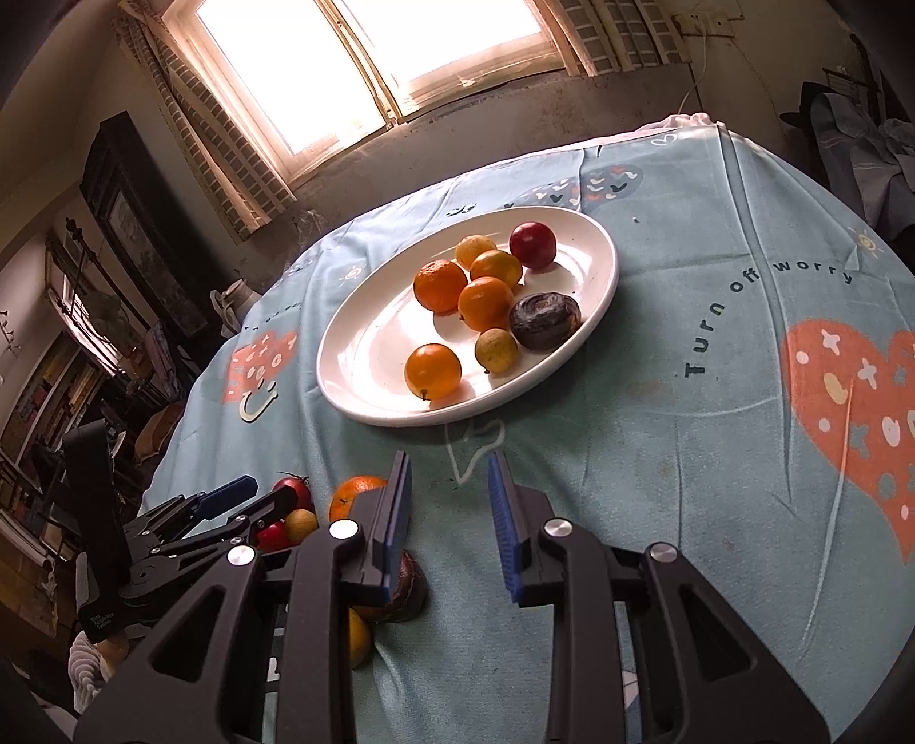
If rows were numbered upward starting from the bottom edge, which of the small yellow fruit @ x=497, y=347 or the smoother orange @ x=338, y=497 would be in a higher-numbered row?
the small yellow fruit
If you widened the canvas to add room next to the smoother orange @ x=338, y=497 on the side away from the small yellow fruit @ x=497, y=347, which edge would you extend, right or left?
left
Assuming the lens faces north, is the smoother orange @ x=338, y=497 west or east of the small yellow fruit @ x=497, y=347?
west
